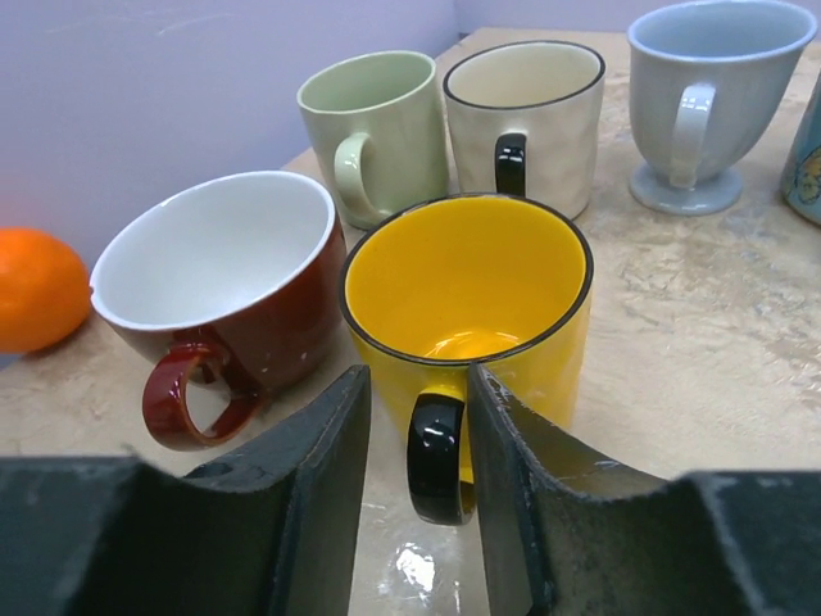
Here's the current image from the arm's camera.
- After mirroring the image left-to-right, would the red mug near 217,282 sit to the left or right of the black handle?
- right
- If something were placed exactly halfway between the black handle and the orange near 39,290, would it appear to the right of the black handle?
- no
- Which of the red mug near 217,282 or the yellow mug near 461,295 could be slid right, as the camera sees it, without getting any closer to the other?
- the yellow mug
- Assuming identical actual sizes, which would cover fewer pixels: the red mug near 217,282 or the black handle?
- the red mug
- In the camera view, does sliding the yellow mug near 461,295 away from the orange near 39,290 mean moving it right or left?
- right
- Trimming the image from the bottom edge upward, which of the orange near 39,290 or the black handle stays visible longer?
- the orange
